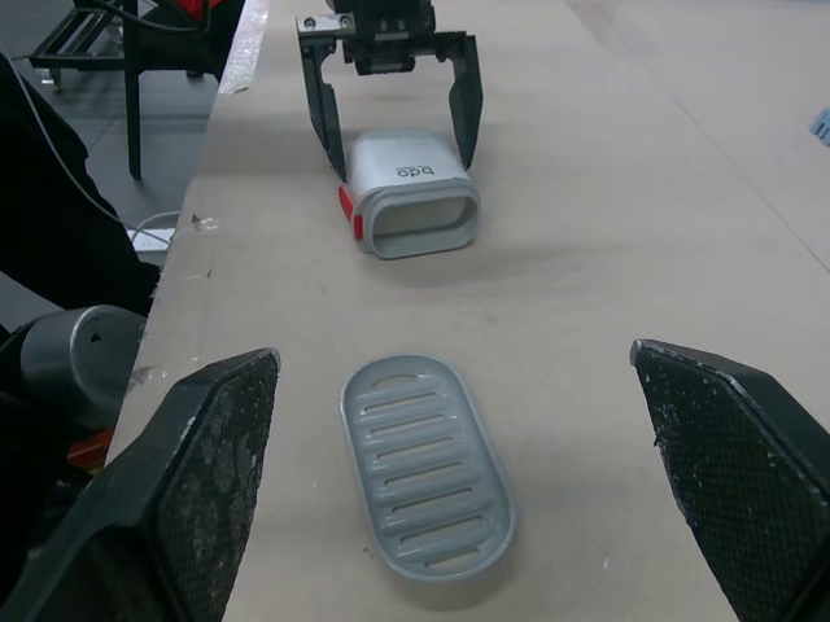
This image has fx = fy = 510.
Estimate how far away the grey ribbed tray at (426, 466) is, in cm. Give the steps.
Real size ~ 10.0 cm
Opposite edges: (391, 357), (462, 578)
Size in the image = sqrt((462 - 391)**2 + (578 - 357)**2) = 232 px
Distance = focal length * real size / size in the image = 510 * 10.0 / 232 = 22.0 cm
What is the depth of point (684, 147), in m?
0.403
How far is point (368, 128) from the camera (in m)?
0.385
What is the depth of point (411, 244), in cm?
29.0
